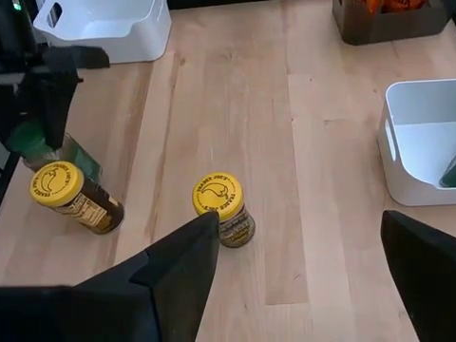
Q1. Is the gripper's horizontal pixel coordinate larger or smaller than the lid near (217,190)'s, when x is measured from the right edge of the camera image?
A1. Smaller

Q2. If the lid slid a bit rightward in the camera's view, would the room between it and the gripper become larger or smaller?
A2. Smaller

